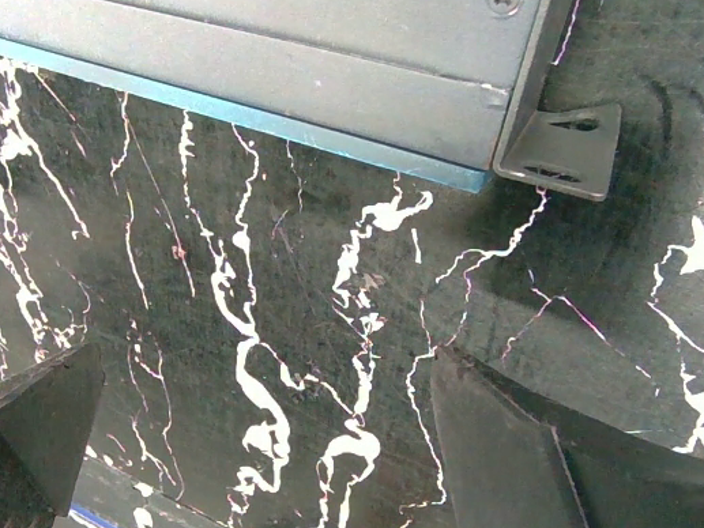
Prompt: What's the length of the vector from the spot at (297, 455) to the spot at (636, 238) in centimetres? Return JSON.
Response: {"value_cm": 15.9}

Prompt: How far from the camera would you say the spot at (518, 346) is in centimetres? Return JSON.
Response: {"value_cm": 18.0}

Prompt: Work out how far the spot at (636, 238) is from the camera's viewpoint. In centimetres, please. Return JSON.
Response: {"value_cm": 15.3}

